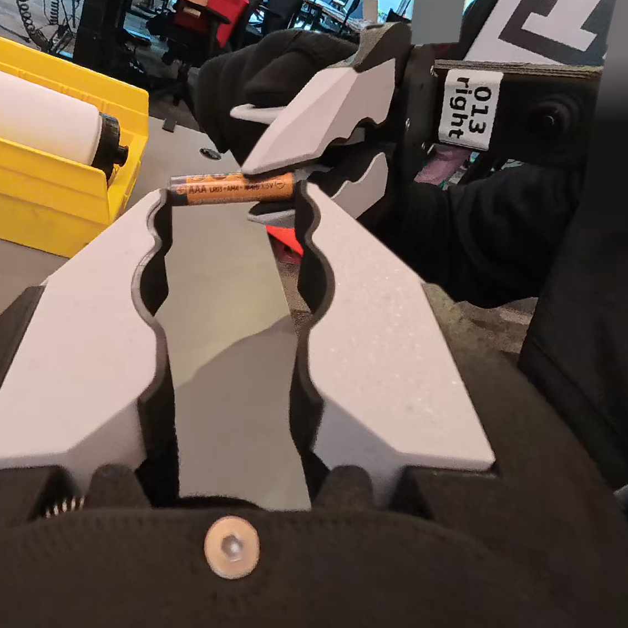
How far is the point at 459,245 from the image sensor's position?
463 mm

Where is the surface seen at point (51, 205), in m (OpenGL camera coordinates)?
(-0.208, 0.086, -0.316)

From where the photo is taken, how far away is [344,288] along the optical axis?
0.310 ft

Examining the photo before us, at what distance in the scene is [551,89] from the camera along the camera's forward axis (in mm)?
207

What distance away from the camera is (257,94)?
0.582 feet

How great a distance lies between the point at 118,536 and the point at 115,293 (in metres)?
0.048

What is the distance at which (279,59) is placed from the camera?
19.1cm

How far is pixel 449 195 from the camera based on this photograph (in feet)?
1.523

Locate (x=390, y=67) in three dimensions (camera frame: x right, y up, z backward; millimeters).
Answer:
(33, 108, -188)

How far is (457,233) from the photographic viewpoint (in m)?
0.457

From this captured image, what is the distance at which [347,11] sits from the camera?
13.723 feet

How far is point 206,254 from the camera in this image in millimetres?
464

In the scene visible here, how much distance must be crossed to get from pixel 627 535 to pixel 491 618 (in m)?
0.024

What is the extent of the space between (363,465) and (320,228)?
0.191 feet

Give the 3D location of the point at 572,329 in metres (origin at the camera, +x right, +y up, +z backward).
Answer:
(0.167, -0.004, -0.338)
